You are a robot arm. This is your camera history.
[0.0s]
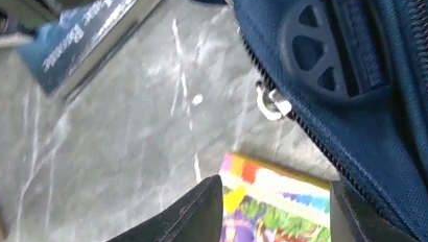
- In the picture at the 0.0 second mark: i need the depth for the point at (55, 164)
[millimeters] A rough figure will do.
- About 380 millimeters
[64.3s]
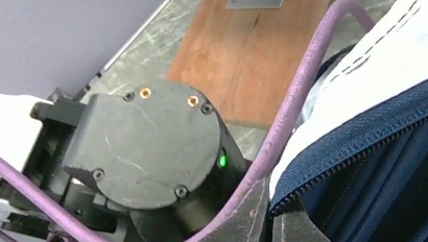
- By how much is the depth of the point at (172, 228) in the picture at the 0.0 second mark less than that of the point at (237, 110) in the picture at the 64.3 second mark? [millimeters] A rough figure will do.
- 478 millimeters
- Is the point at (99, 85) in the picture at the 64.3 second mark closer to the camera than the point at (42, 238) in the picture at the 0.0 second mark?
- No
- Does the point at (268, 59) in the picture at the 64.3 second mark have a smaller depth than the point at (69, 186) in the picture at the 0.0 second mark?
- No
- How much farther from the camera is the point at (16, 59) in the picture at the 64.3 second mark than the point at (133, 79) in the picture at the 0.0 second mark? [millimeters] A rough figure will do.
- 445 millimeters
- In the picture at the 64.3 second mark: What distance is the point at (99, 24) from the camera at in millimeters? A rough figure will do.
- About 827 millimeters
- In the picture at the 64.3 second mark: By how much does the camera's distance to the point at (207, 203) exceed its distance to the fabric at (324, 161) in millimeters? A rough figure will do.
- About 72 millimeters
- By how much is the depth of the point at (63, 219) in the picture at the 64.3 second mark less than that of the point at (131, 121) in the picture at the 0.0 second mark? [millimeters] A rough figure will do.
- 109 millimeters
